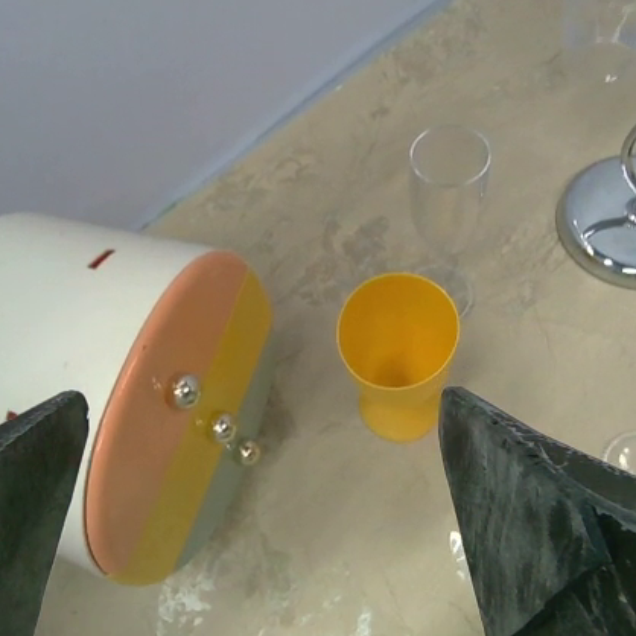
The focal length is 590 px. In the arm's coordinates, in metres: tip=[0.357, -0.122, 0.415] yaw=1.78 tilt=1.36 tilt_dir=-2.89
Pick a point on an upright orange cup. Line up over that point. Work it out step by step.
Upright orange cup: pixel (396, 350)
Going straight down, the gripper lands at: (370, 567)
Gap right in the picture: about 0.038 m
Gap up in the picture: about 0.149 m
Picture right, in the arm's axes = (cos(yaw), sin(yaw)) = (cos(1.78), sin(1.78)) = (-0.208, 0.978)
Picture up, in the arm's axes = (-sin(yaw), cos(yaw)) = (-0.978, -0.208)
Move = gap right * picture right + gap up * picture up = 0.038 * (-0.208, 0.978) + 0.149 * (-0.978, -0.208) = (-0.154, 0.006) m
New position = tip + move = (0.357, -0.122) + (-0.154, 0.006) = (0.203, -0.116) m
Length of the move = sqrt((-0.154)^2 + 0.006^2) = 0.154 m
Lined up already (within 0.02 m)? 0.154 >= 0.02, so no
